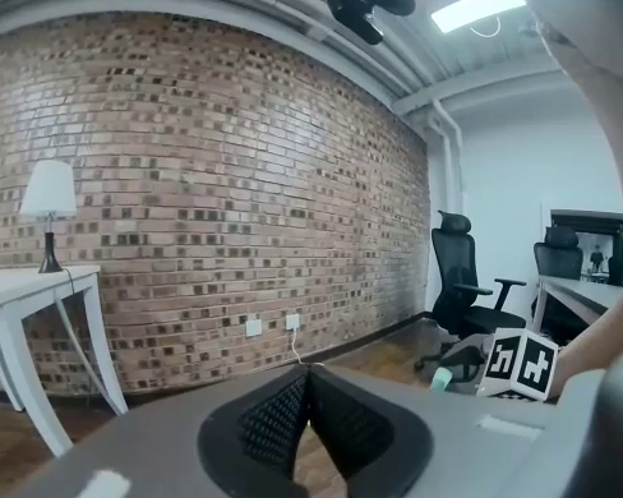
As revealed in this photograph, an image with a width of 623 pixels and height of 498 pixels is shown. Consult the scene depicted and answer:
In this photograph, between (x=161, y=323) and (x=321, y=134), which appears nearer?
(x=161, y=323)

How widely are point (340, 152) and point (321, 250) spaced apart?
76.1 cm

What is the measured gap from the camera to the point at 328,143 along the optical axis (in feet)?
4.319

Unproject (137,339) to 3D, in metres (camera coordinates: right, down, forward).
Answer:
(-0.834, 0.411, 0.657)

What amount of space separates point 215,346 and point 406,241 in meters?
1.955

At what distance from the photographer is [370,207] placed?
62.15 inches

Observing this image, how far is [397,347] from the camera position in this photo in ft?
4.916

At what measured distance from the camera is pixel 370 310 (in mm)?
1611

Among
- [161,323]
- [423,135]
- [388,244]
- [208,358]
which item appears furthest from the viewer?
[423,135]

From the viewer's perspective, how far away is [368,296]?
62.33 inches

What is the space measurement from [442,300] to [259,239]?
1.251m

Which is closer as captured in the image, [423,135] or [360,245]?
[360,245]

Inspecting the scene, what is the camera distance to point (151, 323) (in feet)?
2.318

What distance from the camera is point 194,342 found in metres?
0.821

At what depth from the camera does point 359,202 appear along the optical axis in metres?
1.497

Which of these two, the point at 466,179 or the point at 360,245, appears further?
the point at 466,179

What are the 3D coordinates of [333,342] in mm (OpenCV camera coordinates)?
(176, 720, 1363)

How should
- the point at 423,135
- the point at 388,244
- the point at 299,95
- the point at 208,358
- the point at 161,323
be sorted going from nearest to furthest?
the point at 161,323 → the point at 208,358 → the point at 299,95 → the point at 388,244 → the point at 423,135

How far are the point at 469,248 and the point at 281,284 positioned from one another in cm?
146.5

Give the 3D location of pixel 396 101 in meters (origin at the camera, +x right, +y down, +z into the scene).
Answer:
(0.940, -1.660, 1.799)

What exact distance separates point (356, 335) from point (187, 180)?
1.619 metres

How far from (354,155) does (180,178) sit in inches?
48.76

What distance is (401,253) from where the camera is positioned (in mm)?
1882
